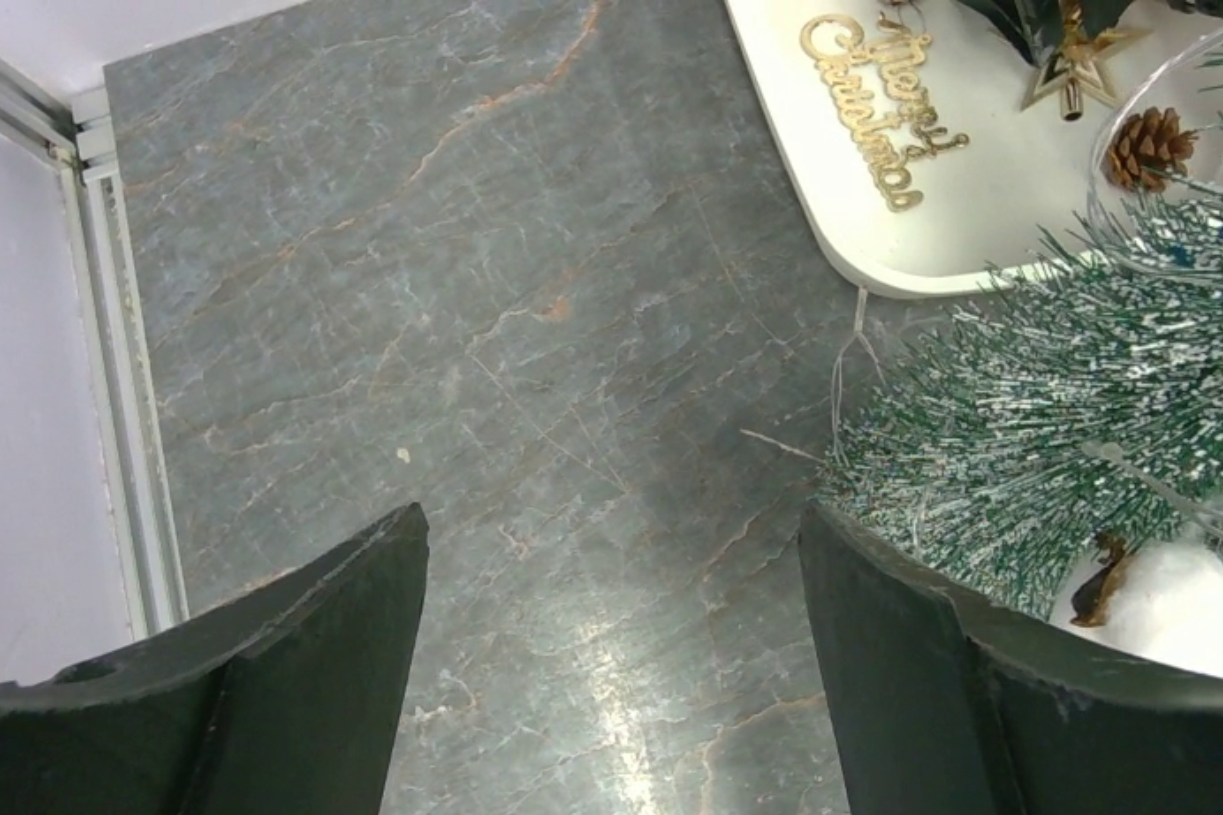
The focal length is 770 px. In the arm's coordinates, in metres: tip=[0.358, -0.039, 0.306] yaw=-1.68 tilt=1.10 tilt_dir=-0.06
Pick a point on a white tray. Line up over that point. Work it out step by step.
White tray: pixel (1004, 186)
Going straight down, the gripper lands at: (671, 573)
Error right in the image ~ 0.203 m
Error up in the image ~ 0.224 m
Image right, in the arm's axes = (cos(yaw), sin(yaw)) = (cos(-1.68), sin(-1.68)) = (-0.109, -0.994)
Image up, in the arm's axes = (-sin(yaw), cos(yaw)) = (0.994, -0.109)
Move = error right * image right + error up * image up = 0.203 * (-0.109, -0.994) + 0.224 * (0.994, -0.109) = (0.201, -0.226) m
Target = tip + move = (0.358, -0.039) + (0.201, -0.226) = (0.559, -0.265) m
Distance to move = sqrt(0.201**2 + (-0.226)**2) = 0.302 m
Lined up before moving (within 0.02 m)? 0.302 >= 0.02, so no
